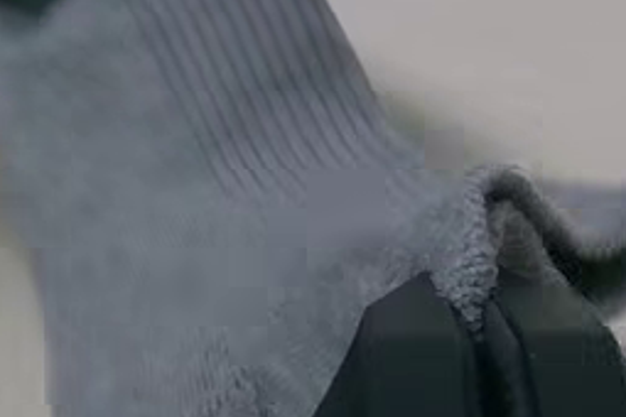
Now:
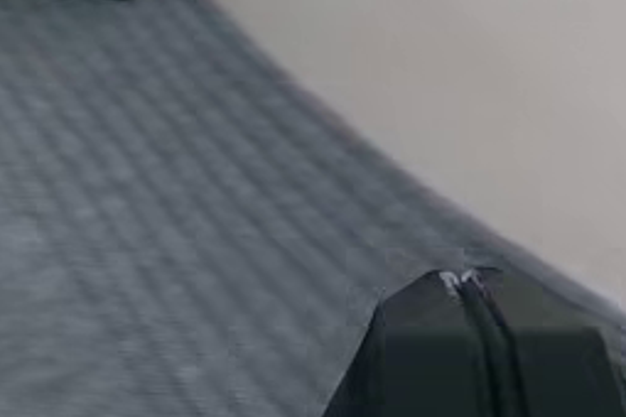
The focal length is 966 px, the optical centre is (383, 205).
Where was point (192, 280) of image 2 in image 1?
hidden
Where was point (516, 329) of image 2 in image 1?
on the gripper
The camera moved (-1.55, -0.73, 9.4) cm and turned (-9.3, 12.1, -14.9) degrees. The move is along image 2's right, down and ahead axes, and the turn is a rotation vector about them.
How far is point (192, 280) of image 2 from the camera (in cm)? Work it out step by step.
Same point in image 1: hidden, so can't triangulate
Estimated depth ≈ 10.3 cm
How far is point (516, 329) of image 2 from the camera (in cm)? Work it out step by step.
Same point in image 1: it moves with the camera, so can't triangulate
Estimated depth ≈ 7.4 cm
